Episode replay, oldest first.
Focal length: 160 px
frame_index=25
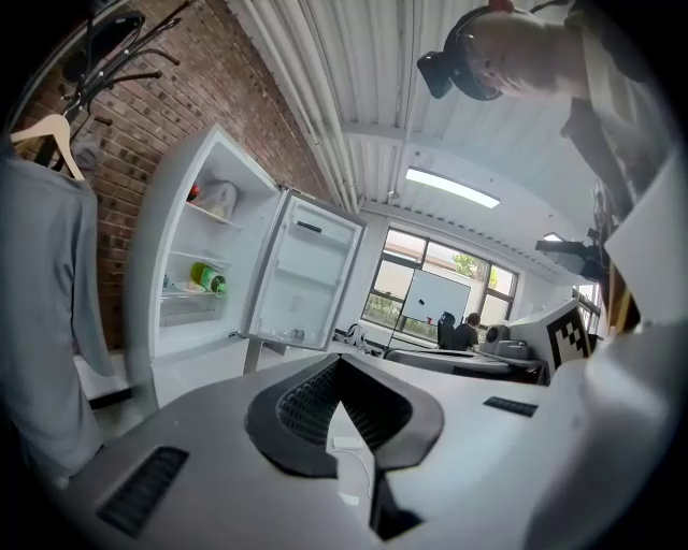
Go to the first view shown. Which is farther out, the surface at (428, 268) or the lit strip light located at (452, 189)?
Looks like the surface at (428, 268).

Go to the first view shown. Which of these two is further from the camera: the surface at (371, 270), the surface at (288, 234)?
The surface at (371, 270) lies farther out.

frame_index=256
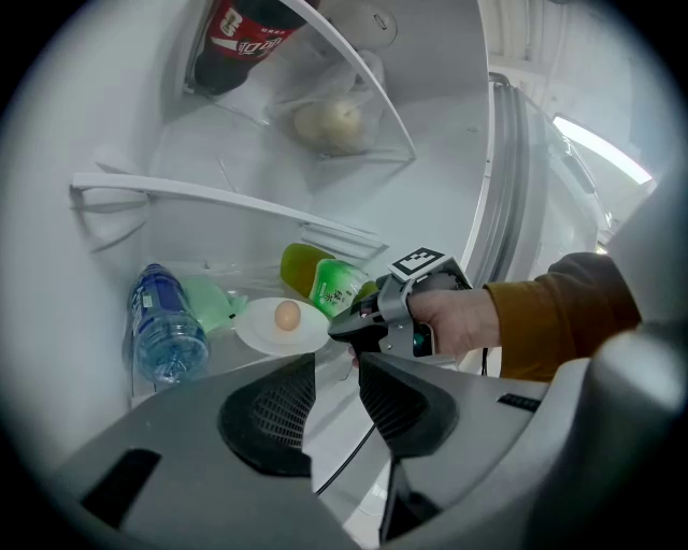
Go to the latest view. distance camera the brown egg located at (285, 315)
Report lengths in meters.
Its depth is about 0.24 m.

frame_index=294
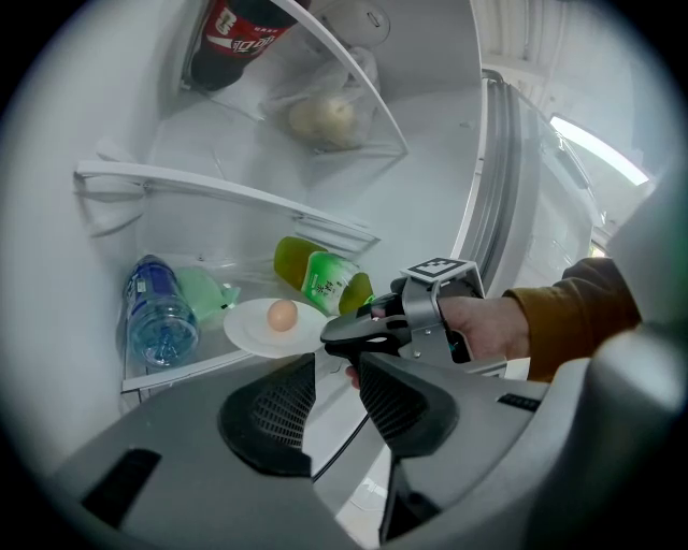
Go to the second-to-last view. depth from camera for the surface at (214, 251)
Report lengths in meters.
The depth is 0.32 m.

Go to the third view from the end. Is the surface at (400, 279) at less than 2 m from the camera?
No

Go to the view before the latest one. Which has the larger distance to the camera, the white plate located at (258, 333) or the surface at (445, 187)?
Farther: the surface at (445, 187)

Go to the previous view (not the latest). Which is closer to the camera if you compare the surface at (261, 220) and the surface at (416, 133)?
The surface at (416, 133) sits closer.

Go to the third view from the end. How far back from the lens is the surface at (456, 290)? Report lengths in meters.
It's about 2.69 m away.

